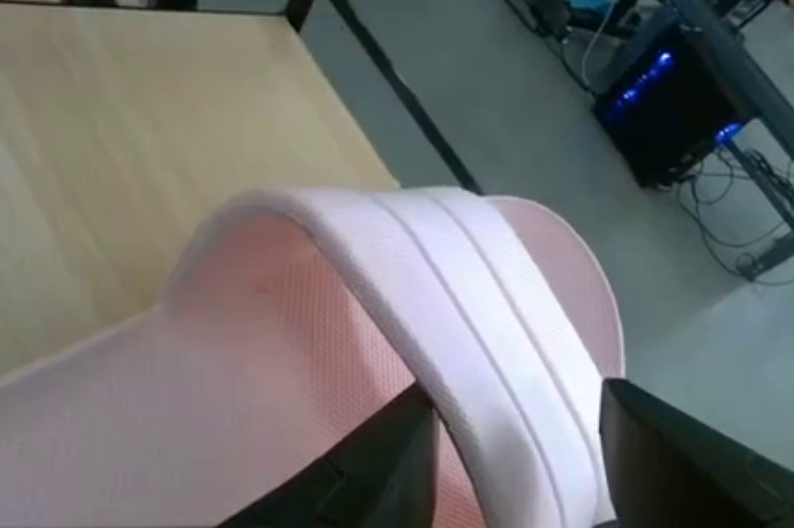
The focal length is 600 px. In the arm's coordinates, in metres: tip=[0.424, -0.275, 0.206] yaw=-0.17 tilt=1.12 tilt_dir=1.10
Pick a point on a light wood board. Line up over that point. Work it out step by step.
Light wood board: at (75, 125)
Where the gripper would land: (523, 407)
Error right in the picture ≈ -0.100 m
Error up in the picture ≈ 0.079 m
Picture right, in the arm's axes = (cos(yaw), sin(yaw)) = (cos(-0.17), sin(-0.17)) = (0.986, -0.169)
Picture up, in the arm's axes = (-sin(yaw), cos(yaw)) = (0.169, 0.986)
Move = error right · picture right + error up · picture up = -0.100 · (0.986, -0.169) + 0.079 · (0.169, 0.986) = (-0.085, 0.095) m
Target = tip + move = (0.424, -0.275) + (-0.085, 0.095) = (0.339, -0.180) m
Distance to move = √((-0.085)² + 0.095²) = 0.127 m
Lined up already (within 0.02 m)? 0.127 ≥ 0.02, so no
